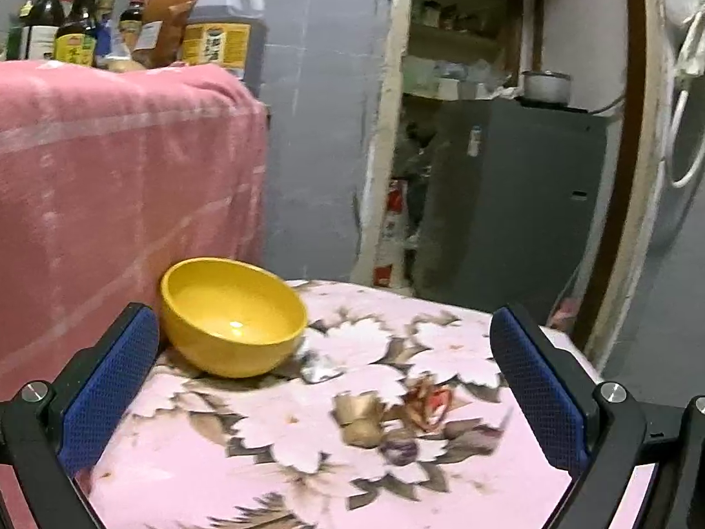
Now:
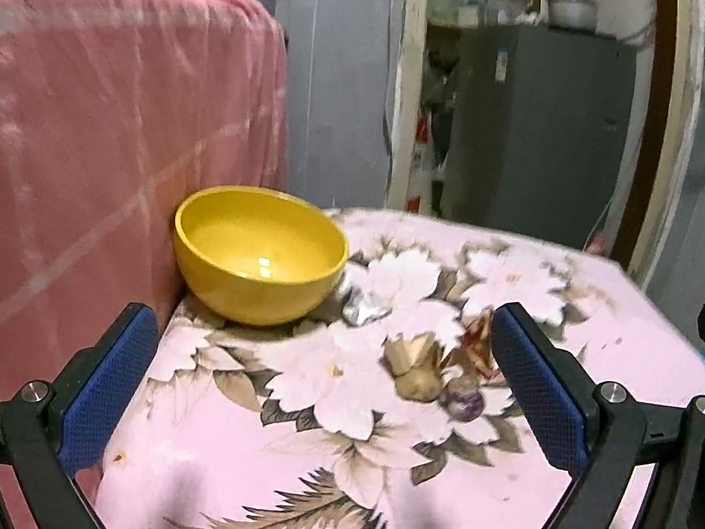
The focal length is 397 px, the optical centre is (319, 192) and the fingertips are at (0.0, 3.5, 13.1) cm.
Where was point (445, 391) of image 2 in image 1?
[384, 440]
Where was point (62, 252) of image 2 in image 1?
[77, 307]
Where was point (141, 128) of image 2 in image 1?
[140, 210]
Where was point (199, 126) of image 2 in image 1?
[187, 204]
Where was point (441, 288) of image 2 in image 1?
[390, 354]
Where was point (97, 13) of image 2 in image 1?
[112, 121]
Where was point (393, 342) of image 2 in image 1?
[342, 398]
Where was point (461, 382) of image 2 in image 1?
[399, 433]
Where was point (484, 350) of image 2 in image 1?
[421, 407]
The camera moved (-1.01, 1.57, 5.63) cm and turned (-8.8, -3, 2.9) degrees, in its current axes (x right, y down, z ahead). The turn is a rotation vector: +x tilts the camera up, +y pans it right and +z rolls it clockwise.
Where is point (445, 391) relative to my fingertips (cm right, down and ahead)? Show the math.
In image 1: (384, 440)
Lens distortion: too large to triangulate
Depth ≈ 22.8 cm
Right of the camera ≈ 8.3 cm
Down from the camera ≈ 13.1 cm
From the fingertips = (right, down, depth) − fingertips = (8.3, 13.1, 22.8) − (0.0, 3.5, 13.1) = (8.3, 9.6, 9.7) cm
If I closed now, would that point be between the fingertips? no
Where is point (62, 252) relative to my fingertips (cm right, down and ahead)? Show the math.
In image 1: (77, 307)
Lens distortion: too large to triangulate
Depth ≈ 15.4 cm
Right of the camera ≈ -11.9 cm
Down from the camera ≈ 2.8 cm
From the fingertips = (right, down, depth) − fingertips = (-11.9, 2.8, 15.4) − (0.0, 3.5, 13.1) = (-11.9, -0.7, 2.3) cm
If I closed now, would that point be between the fingertips? no
